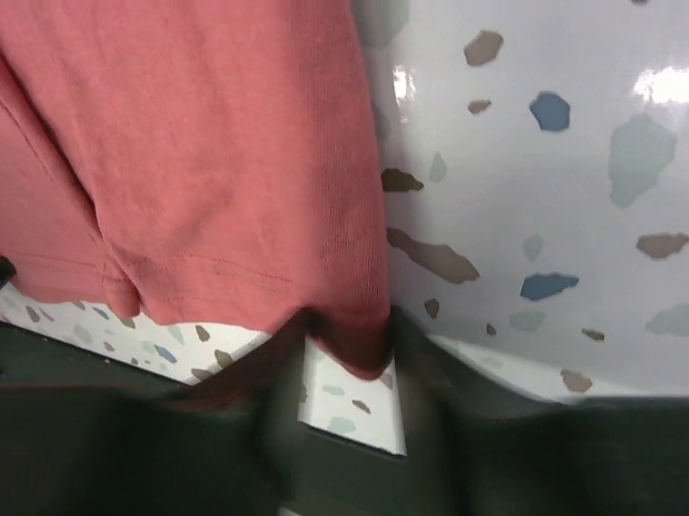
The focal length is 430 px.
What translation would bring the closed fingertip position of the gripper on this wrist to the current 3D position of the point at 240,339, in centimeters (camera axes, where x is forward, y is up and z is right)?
(5.3, -1.8, -5.2)

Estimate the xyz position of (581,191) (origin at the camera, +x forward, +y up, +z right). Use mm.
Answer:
(101, 18, 55)

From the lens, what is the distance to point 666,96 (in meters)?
0.084

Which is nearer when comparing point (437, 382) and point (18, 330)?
point (437, 382)

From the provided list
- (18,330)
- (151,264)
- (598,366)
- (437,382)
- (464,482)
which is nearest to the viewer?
(464,482)

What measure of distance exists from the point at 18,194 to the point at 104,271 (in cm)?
5.4

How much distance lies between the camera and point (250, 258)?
15.5 cm

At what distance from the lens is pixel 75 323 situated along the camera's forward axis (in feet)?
0.897

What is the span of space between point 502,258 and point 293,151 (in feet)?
0.214

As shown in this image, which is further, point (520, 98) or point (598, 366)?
point (598, 366)

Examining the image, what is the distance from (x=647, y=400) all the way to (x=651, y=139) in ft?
0.257

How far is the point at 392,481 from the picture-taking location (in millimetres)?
73

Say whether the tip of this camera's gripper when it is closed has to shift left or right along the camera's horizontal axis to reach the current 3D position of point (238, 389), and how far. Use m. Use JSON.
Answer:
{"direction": "left", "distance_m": 0.019}

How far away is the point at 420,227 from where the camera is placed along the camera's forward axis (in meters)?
0.125

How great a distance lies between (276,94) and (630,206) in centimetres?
8.9

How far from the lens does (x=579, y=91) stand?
0.089 meters

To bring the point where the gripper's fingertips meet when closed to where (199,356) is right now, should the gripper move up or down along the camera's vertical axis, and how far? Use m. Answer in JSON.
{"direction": "down", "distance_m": 0.032}

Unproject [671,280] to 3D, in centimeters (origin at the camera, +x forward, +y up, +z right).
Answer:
(10.5, -0.4, 8.0)

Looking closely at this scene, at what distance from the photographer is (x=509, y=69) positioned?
92 mm

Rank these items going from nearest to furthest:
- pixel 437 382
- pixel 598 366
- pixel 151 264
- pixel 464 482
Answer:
pixel 464 482 → pixel 437 382 → pixel 598 366 → pixel 151 264

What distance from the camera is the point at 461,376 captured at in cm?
8.3

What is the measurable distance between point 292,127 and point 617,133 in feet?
0.247

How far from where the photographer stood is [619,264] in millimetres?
108

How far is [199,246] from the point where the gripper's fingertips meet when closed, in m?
0.064

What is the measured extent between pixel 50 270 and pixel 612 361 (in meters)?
0.264

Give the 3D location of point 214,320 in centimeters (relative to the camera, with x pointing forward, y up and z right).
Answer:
(19.4, -2.6, -6.3)

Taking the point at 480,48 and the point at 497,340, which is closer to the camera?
the point at 480,48
